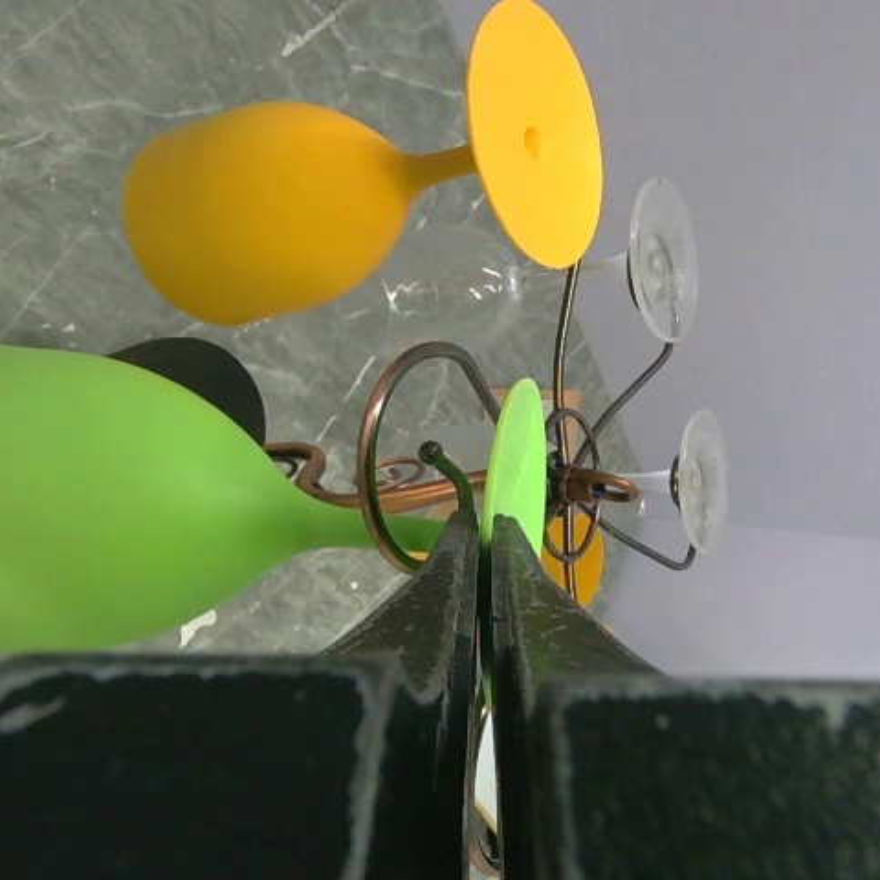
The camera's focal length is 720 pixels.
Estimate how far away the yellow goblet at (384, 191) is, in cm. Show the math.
Physical span ≈ 18.0 cm
Edges: (153, 282), (592, 110)
Span in pixels = √((592 − 153)² + (282 − 110)²) = 471 px
Depth = focal length × physical span ÷ span in pixels = 720 × 18.0 ÷ 471 = 27.5 cm
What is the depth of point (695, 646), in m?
1.023
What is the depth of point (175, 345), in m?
0.456
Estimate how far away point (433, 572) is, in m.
0.101
